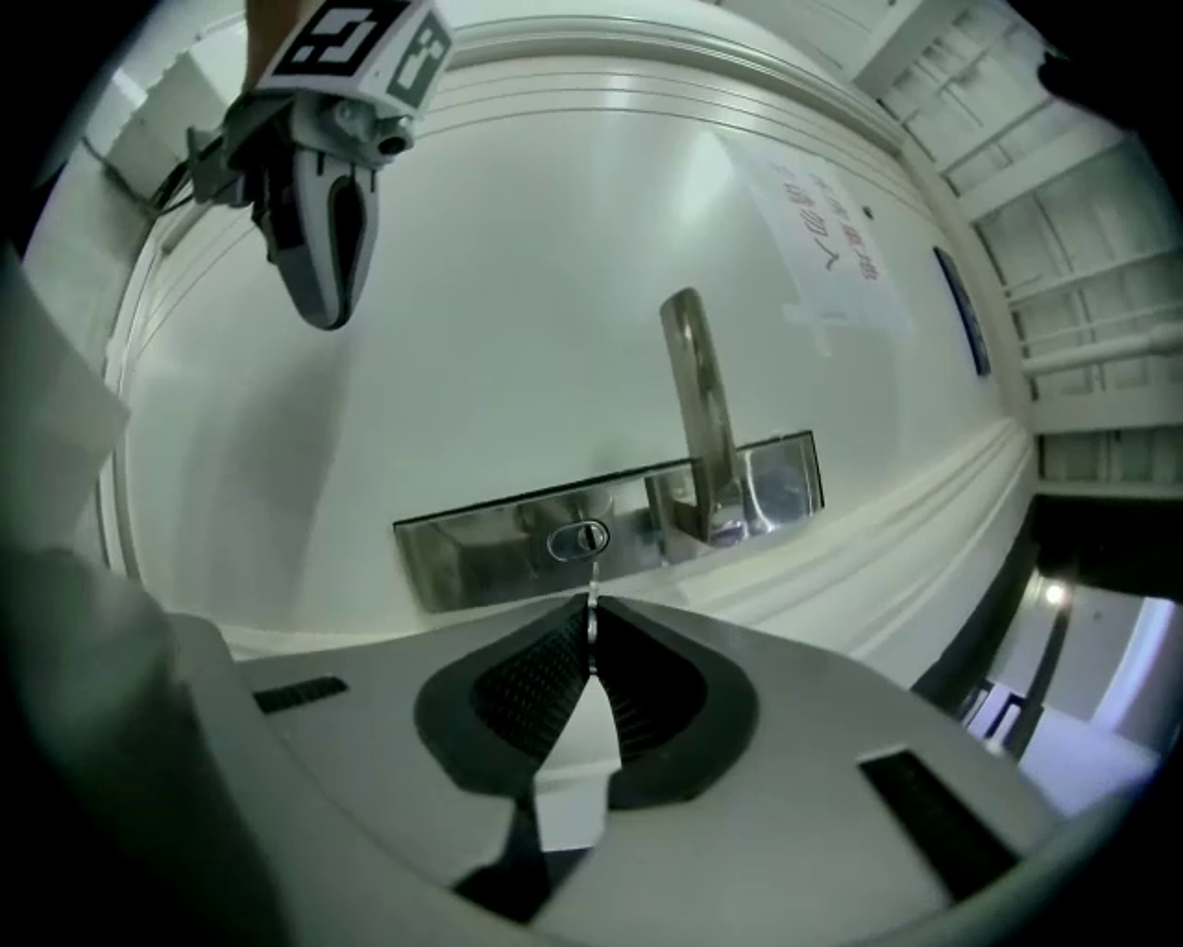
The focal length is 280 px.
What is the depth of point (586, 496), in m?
0.19
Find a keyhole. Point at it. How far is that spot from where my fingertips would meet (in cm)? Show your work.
Where the fingertips would meet: at (575, 599), depth ≈ 10.7 cm
Keyhole: at (586, 539), depth ≈ 18.3 cm
Ahead = object depth − fingertip depth = 18.3 − 10.7 = 7.6 cm
Right of the fingertips ≈ 0.3 cm
Down from the fingertips ≈ -0.5 cm
Straight-line distance = √(ahead² + right² + down²) = √(7.6² + 0.3² + (-0.5)²) = 7.6 cm
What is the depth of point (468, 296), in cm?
18.8
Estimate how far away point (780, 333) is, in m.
0.21
